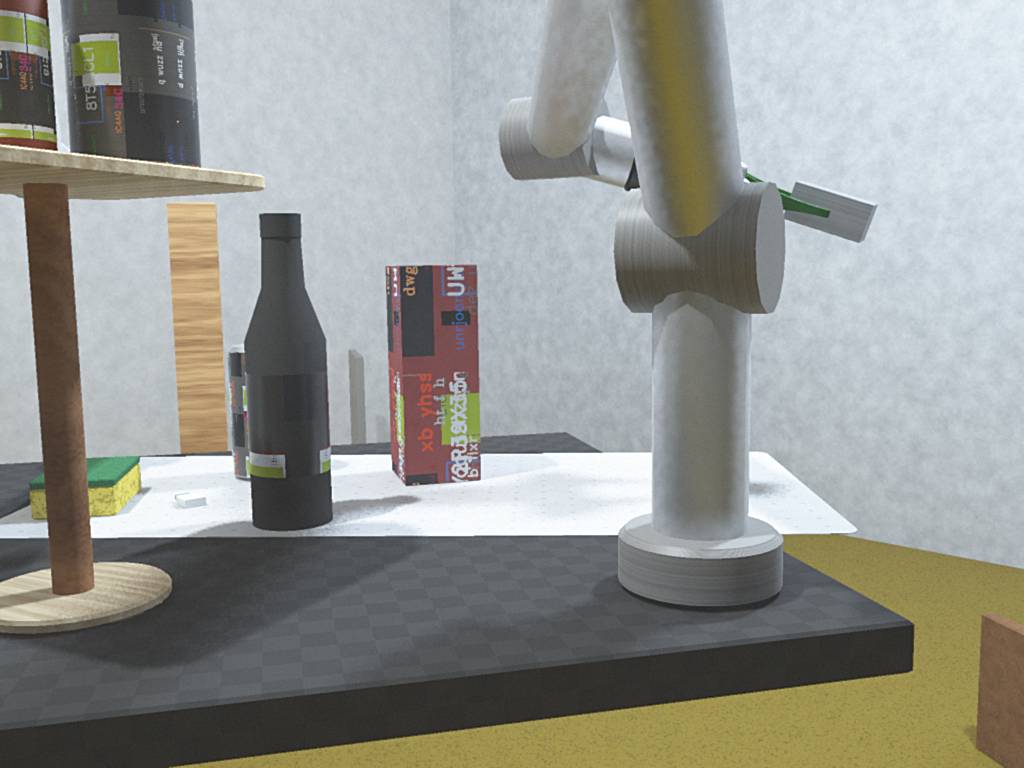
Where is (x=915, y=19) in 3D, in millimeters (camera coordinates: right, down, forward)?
(1425, -1287, 3431)

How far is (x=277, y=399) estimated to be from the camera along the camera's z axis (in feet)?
2.297

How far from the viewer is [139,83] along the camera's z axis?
549mm

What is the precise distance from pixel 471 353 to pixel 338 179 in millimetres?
3968

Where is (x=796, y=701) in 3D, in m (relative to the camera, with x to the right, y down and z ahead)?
(0.693, 0.773, 2.365)

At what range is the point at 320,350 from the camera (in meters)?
0.715

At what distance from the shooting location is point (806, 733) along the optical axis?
2.203m

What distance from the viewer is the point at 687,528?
55.0cm

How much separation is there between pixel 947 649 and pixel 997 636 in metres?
0.678

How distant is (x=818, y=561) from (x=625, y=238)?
3189 mm

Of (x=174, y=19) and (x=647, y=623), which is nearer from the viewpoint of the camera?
(x=647, y=623)

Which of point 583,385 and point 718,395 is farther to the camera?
point 583,385

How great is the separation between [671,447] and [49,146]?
38.2cm

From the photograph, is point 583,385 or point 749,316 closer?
point 749,316

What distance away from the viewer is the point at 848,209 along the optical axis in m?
0.861

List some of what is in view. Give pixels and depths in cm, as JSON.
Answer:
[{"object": "block", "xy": [842, 213], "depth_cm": 86.4}, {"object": "bottle", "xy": [287, 390], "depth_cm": 70.0}]

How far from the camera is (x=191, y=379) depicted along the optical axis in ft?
7.099

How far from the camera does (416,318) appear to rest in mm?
838
